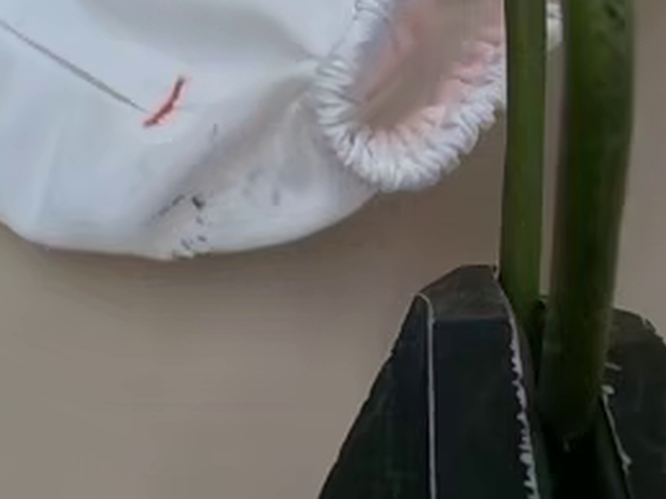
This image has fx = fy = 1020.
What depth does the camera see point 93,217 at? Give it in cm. Estimated at 15.2 centimetres.
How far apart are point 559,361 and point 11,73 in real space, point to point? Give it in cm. Around 11.2 centimetres, point to point.
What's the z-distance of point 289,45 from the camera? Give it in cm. Estimated at 14.2 centimetres.
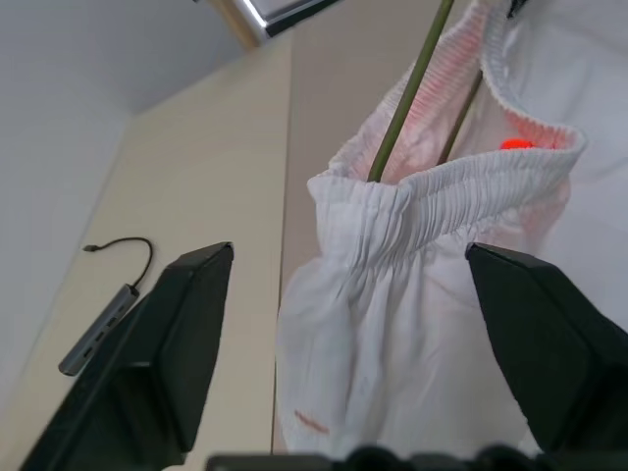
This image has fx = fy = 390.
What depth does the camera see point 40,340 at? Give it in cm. Estimated at 52.1 centimetres.
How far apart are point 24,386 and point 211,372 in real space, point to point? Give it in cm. Around 55.9 centimetres, point to point.
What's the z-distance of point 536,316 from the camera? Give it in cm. Estimated at 7.5 centimetres.
